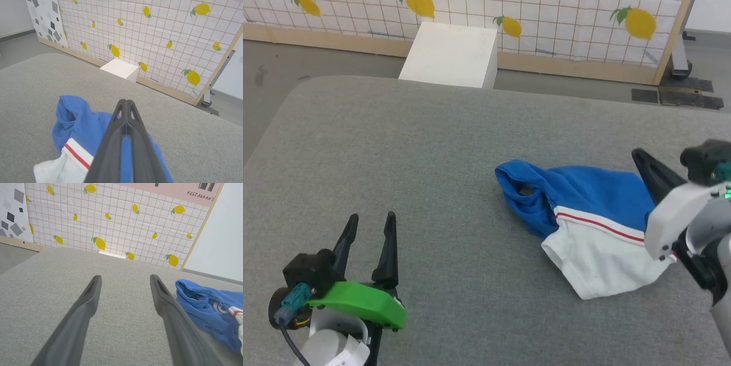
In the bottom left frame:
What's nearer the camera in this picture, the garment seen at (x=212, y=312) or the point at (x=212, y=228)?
garment seen at (x=212, y=312)
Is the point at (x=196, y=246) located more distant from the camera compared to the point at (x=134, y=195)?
Yes.
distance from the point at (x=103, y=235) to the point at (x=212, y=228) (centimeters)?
81.9
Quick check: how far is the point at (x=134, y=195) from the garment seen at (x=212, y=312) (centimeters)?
74.3
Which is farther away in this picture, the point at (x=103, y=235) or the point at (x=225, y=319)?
point at (x=103, y=235)
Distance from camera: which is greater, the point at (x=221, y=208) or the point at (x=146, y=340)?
point at (x=221, y=208)
